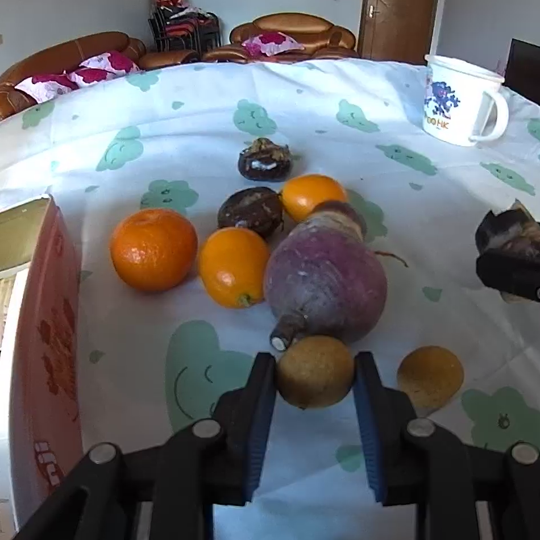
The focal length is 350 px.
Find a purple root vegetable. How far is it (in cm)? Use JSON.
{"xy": [327, 279], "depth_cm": 12.6}
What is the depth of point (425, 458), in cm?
6.8
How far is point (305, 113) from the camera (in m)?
0.37
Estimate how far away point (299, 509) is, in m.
0.10
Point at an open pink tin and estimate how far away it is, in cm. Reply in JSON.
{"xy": [46, 336], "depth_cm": 11.1}
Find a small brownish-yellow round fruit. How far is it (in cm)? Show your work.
Pixel: (316, 379)
Opposite edges: (278, 372), (353, 372)
Apparent size = 353 - 278 = 75 px
Real size ≈ 2.5 cm
Depth = focal length · real size / apparent size = 350 · 2.5 / 75 = 11.7 cm
